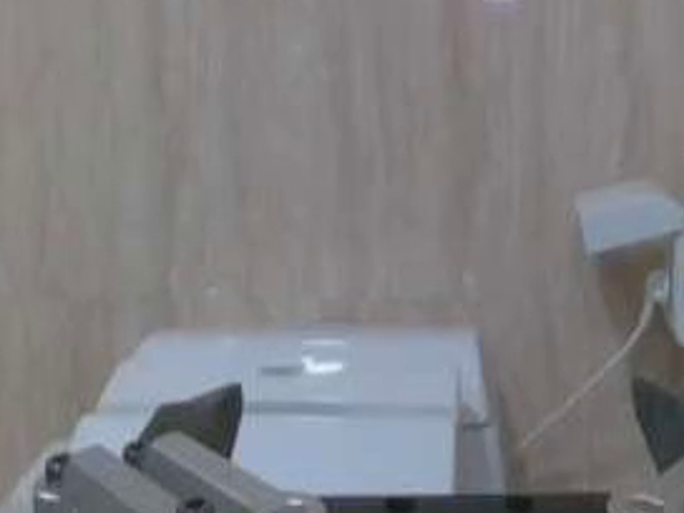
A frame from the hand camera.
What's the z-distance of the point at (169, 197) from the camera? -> about 112.4 cm
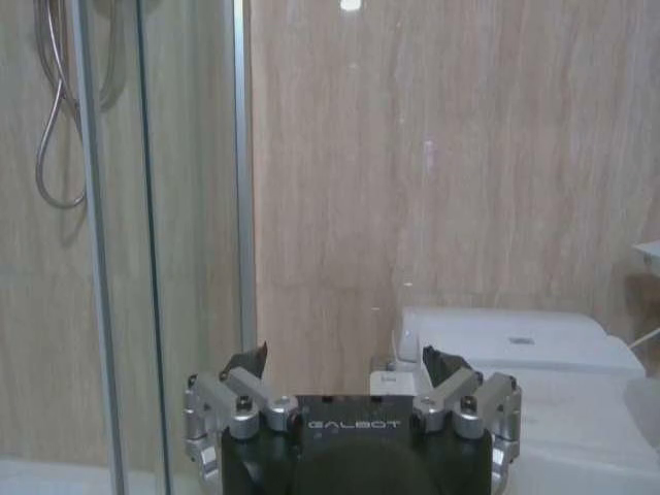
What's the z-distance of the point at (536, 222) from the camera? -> about 82.6 cm
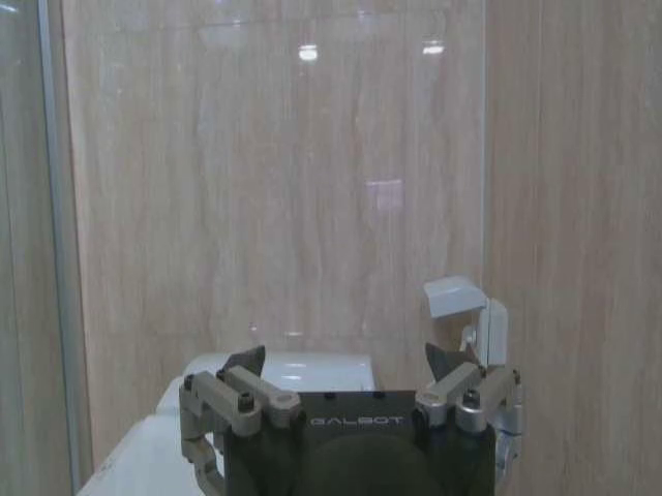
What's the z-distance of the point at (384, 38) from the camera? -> about 80.8 cm
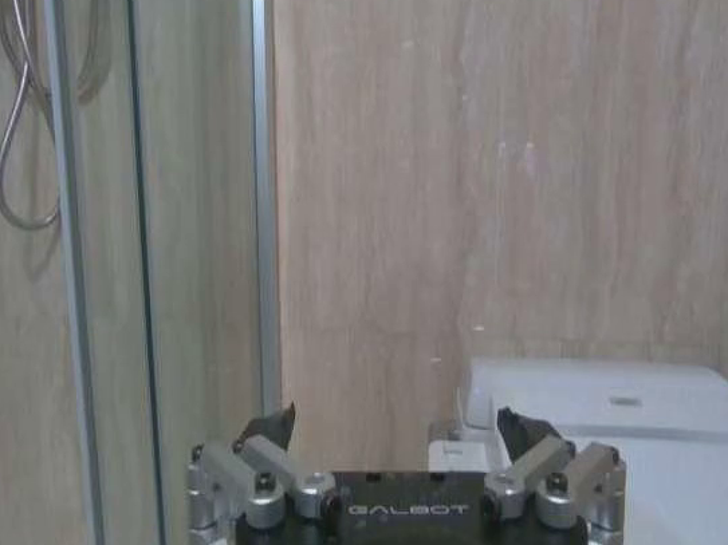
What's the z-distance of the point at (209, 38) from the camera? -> about 79.6 cm
